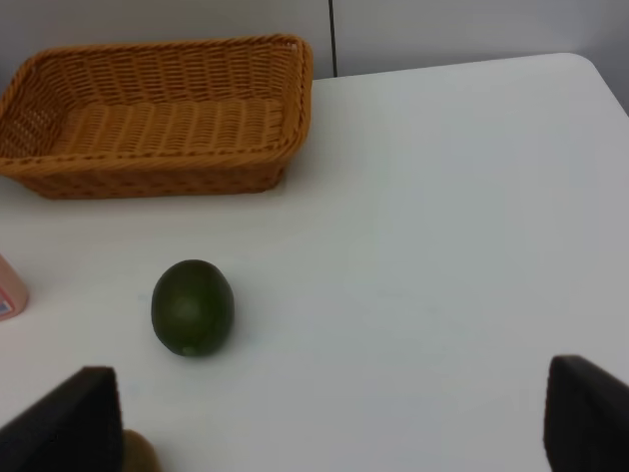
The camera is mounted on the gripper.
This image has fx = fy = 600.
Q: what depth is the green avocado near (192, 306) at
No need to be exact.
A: Depth: 41cm.
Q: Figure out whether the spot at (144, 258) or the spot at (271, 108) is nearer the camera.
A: The closer one is the spot at (144, 258).
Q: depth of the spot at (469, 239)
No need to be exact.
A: The depth is 49cm.
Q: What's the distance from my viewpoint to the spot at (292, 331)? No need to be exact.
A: Around 44cm.
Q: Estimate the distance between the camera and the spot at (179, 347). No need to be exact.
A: Maybe 41cm.
